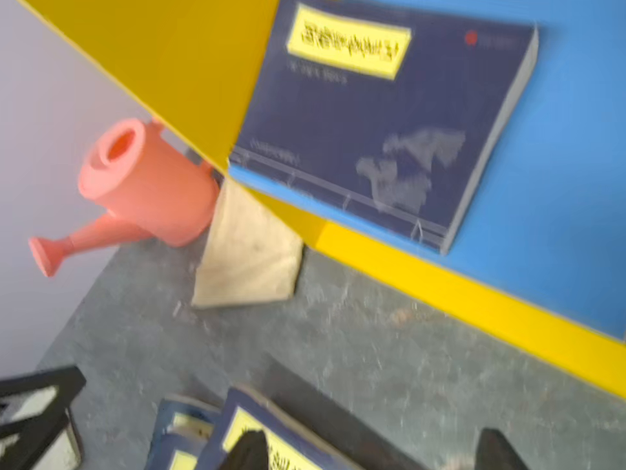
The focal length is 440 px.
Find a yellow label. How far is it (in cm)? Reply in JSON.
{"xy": [365, 46], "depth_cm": 29.2}
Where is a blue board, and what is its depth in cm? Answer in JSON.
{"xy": [559, 227], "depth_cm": 21.3}
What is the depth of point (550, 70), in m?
0.255
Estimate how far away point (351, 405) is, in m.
0.363
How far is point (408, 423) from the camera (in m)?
0.338
